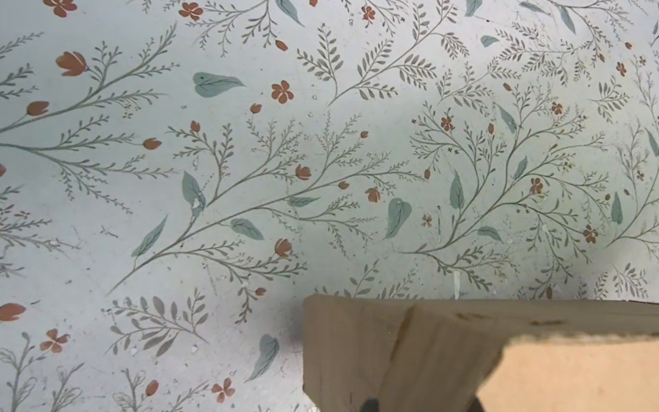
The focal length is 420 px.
estimated depth of pixel (293, 46) (centimetres): 33.8
shallower of pixel (187, 104) and the box seen at (628, 409): box seen at (628, 409)
distance camera to pixel (543, 131) (centimetres): 38.3
pixel (555, 290)/pixel (98, 139) farther from lens: pixel (555, 290)
pixel (199, 265) camera range (centimetres): 29.4
distance from camera to pixel (182, 125) (centimetres): 30.8
pixel (98, 139)–the box seen at (628, 409) distance (centimetres): 31.0
straight-line distance pixel (199, 265) to pixel (182, 125) (centimetres): 8.9
